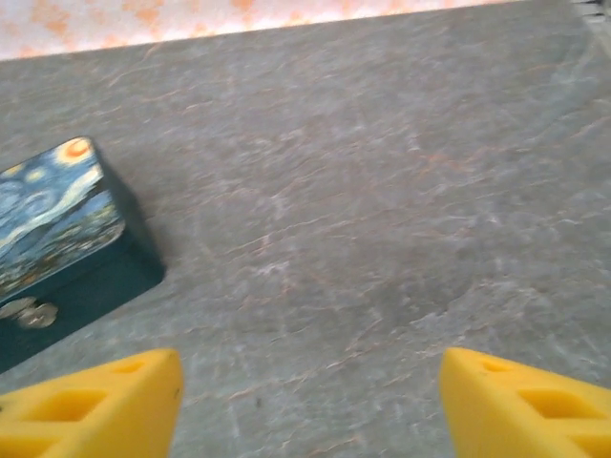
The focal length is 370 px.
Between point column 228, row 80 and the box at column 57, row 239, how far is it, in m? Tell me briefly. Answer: Roughly 0.286 m in a straight line.
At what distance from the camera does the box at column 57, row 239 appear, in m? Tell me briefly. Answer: The box at column 57, row 239 sits about 0.260 m away.
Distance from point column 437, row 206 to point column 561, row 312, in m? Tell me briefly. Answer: It's about 0.121 m.
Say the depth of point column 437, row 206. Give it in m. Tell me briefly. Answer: I'd say 0.325 m.
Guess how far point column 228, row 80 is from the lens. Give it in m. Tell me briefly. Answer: Roughly 0.460 m.
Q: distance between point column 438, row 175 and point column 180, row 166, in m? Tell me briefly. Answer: Somewhere around 0.258 m.
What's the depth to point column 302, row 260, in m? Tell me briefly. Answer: Around 0.313 m.
